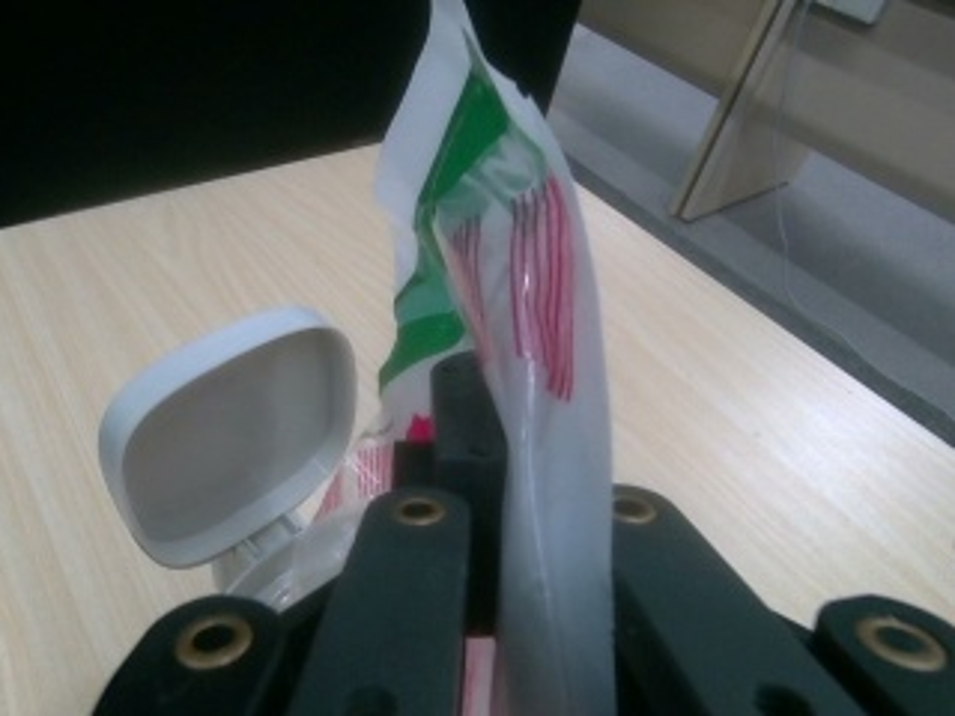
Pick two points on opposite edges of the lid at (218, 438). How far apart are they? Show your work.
Physical span ~ 7.3 cm
Edges: (116, 503), (349, 357)
Span in the image = sqrt((349 - 116)**2 + (503 - 357)**2) = 275 px
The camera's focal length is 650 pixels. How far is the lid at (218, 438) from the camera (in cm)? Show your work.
Depth = focal length * physical span / span in the image = 650 * 7.3 / 275 = 17.3 cm
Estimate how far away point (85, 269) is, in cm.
43.5
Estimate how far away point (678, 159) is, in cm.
212.6
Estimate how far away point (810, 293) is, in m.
1.72
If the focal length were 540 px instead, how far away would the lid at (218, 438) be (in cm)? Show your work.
Depth = focal length * physical span / span in the image = 540 * 7.3 / 275 = 14.3 cm
